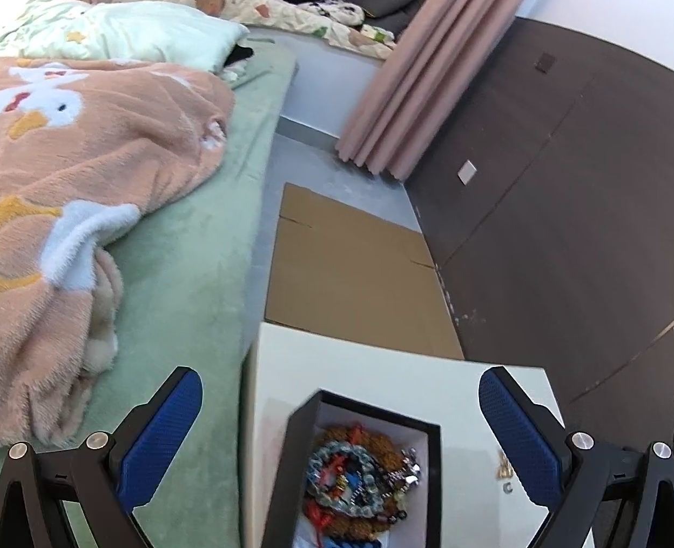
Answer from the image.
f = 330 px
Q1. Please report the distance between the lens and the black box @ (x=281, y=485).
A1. 18 cm

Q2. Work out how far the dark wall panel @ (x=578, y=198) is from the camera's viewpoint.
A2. 78 cm

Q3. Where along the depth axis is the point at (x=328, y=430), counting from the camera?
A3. 23 cm

